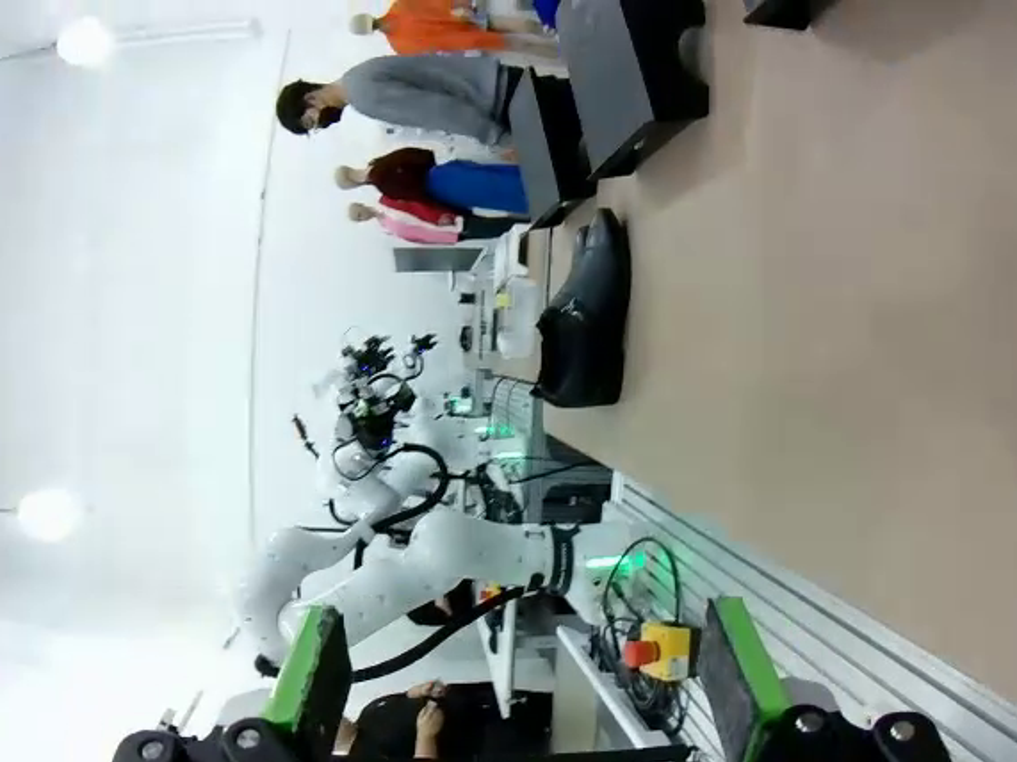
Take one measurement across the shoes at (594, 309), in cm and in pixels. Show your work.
Actual span ≈ 10.3 cm
Endpoints: (549, 305), (627, 312)
Span in pixels = √((627 − 549)² + (312 − 305)²) = 78 px
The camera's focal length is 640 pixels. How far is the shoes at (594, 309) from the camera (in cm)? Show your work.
Depth = focal length × actual span / span in pixels = 640 × 10.3 / 78 = 84.5 cm
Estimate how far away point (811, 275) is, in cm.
41.7
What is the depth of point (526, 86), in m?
0.97
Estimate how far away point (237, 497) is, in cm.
499.2
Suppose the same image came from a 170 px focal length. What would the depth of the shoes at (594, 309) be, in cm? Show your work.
Depth = focal length × actual span / span in pixels = 170 × 10.3 / 78 = 22.4 cm
